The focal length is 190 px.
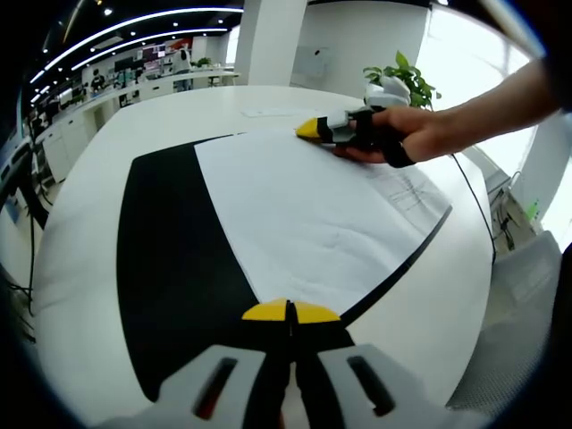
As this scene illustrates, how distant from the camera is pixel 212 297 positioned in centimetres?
11.6

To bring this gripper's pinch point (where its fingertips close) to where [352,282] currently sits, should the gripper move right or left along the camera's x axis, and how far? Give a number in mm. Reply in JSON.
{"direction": "right", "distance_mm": 48}

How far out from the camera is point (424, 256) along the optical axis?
173mm

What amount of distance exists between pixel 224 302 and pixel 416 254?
0.198m

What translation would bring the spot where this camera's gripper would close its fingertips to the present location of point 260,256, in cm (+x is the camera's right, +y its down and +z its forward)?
(-2.6, -2.6, 3.0)

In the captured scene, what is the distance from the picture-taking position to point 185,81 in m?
2.922

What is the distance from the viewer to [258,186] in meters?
0.206

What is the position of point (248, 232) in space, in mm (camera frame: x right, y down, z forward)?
(-35, 16, 160)

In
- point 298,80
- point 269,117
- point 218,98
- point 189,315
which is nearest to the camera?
point 189,315

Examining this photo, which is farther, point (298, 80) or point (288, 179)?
point (298, 80)

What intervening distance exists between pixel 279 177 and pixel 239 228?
0.290ft

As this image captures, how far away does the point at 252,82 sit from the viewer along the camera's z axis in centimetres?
219.6

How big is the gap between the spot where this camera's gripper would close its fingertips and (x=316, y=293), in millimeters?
22

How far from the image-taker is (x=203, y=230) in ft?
0.511

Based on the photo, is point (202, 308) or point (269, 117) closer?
point (202, 308)

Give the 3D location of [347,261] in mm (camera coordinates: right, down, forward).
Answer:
(50, 40, 152)

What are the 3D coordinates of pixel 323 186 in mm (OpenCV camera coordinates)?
(42, -33, 220)

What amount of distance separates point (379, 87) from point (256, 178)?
232 millimetres

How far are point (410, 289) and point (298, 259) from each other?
11.5cm

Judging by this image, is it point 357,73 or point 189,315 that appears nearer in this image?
point 189,315

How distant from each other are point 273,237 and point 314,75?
136.95 inches

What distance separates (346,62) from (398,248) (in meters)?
3.153

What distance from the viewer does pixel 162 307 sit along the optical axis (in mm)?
100

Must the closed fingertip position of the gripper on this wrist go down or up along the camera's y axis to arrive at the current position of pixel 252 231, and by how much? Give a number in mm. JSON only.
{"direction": "up", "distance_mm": 43}

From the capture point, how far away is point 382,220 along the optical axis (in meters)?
0.191

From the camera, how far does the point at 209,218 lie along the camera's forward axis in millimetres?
166

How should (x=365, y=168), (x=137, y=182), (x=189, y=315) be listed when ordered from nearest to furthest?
(x=189, y=315) → (x=137, y=182) → (x=365, y=168)
